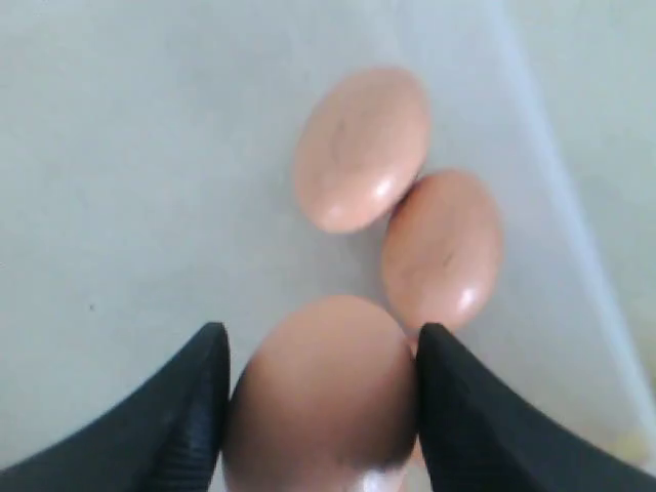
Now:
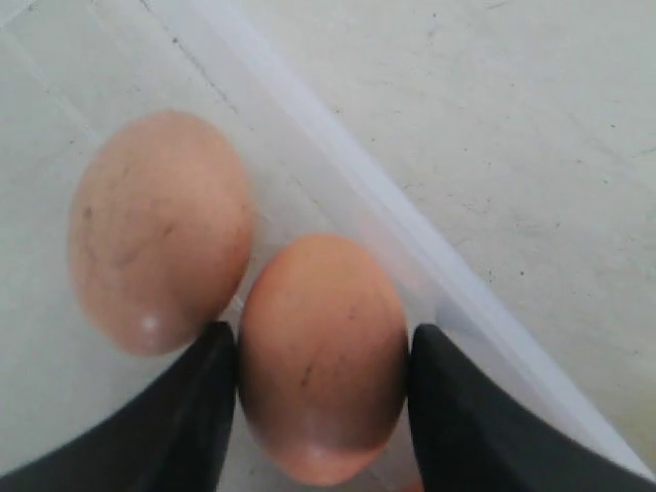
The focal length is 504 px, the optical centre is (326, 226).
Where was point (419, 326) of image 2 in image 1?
on the gripper
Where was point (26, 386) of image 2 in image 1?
[235, 226]
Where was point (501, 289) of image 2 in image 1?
[564, 240]
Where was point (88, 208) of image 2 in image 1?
[359, 118]
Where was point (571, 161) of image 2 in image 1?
[633, 165]
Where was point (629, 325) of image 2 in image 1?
[638, 284]
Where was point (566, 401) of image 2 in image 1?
[585, 322]
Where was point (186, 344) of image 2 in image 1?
on the gripper
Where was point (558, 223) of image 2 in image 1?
[612, 205]
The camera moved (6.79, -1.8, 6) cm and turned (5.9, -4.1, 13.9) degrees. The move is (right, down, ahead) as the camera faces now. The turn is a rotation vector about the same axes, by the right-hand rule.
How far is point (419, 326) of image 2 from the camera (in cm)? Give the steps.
Match in image 1: it moves with the camera, so can't triangulate
Estimated depth ≈ 11.6 cm
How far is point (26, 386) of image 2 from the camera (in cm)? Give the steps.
Match in image 1: (235, 226)
Lens distortion: small
With the camera's turn undone = (235, 226) rotated by (-5.9, 4.1, -13.9) degrees = (280, 295)
Disparity in x = 280 − 26 = 254 px
Pixels from centre = 280 − 326 = -46 px
Depth = (focal length × move right − pixels from centre × move ahead) ÷ disparity = (504 × 6.79 − (-46) × 6) ÷ 254 = (3422.16 − (-276)) ÷ 254 = 3698.16 ÷ 254 = 14.6 cm
